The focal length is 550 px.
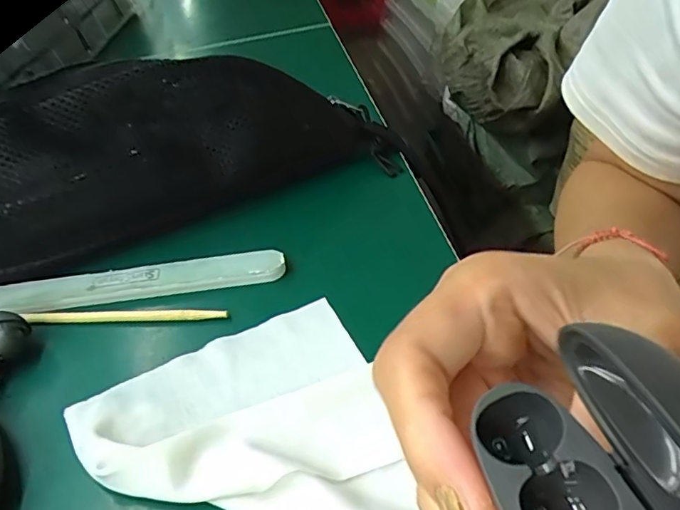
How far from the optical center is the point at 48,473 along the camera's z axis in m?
0.226

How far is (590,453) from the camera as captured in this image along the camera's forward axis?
108 mm

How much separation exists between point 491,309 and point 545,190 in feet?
3.956

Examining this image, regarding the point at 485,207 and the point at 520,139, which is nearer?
the point at 520,139

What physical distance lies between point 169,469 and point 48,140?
206 mm

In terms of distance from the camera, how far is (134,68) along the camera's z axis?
0.318m

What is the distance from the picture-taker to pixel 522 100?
3.542ft

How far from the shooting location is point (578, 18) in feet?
3.484

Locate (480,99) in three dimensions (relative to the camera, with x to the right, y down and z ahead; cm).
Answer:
(29.4, -32.7, 116.1)

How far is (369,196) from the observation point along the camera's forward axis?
1.201 feet

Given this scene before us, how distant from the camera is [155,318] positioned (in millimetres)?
284

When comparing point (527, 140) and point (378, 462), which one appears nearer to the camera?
point (378, 462)

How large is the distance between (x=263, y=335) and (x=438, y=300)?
0.139 m

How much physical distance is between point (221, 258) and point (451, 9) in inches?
60.54

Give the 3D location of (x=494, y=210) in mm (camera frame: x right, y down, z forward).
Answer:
(356, -103, 1277)

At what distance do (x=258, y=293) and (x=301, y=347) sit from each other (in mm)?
55

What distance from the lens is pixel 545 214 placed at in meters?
1.268

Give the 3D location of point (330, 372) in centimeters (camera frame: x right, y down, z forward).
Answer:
(-0.5, 5.3, 24.7)

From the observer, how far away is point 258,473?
20.5cm

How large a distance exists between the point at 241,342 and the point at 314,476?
8.5cm

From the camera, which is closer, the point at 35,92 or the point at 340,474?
the point at 340,474

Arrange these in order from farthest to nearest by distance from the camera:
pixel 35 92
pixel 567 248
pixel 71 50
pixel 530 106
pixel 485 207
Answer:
1. pixel 485 207
2. pixel 530 106
3. pixel 71 50
4. pixel 35 92
5. pixel 567 248

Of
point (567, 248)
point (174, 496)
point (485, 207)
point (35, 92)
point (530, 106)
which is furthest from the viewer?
point (485, 207)
